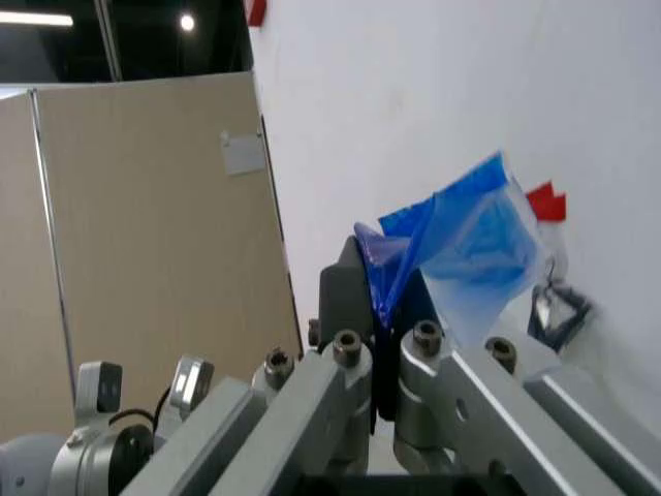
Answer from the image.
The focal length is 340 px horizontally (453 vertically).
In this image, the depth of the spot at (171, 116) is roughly 6.6 feet.
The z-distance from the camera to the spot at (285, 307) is 7.1 feet.
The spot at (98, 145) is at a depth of 6.0 feet.
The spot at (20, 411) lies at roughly 5.4 feet from the camera.
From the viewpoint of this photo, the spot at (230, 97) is 7.1 feet away.
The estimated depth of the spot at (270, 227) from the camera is 7.1 feet.
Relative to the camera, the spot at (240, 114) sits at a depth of 7.2 feet.
